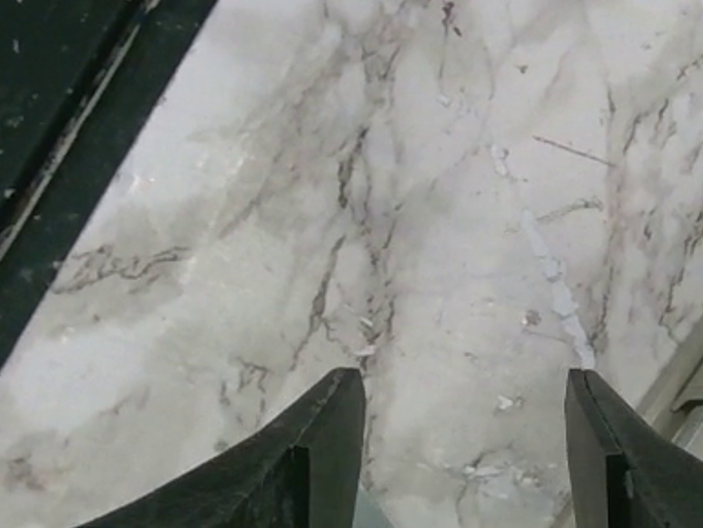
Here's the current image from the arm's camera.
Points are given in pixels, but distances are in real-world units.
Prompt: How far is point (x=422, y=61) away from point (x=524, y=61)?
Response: It comes to 1.5 in.

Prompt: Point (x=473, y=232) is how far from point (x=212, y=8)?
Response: They're about 4.8 in apart.

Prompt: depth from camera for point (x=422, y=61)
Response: 11.4 in.

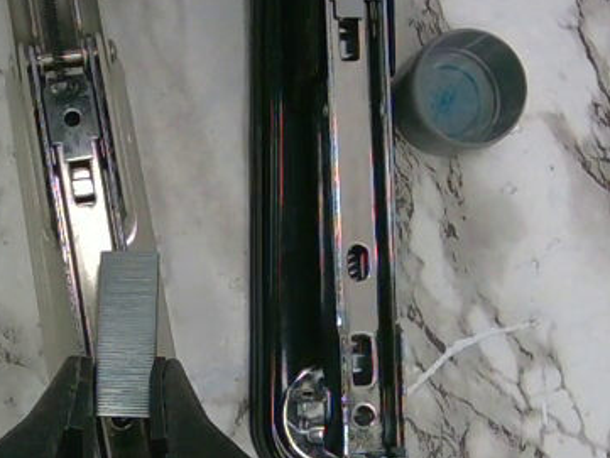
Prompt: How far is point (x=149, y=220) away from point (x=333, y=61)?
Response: It comes to 2.4 in.

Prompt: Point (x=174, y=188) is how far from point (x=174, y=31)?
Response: They're about 1.7 in apart.

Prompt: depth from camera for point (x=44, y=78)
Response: 6.7 in.

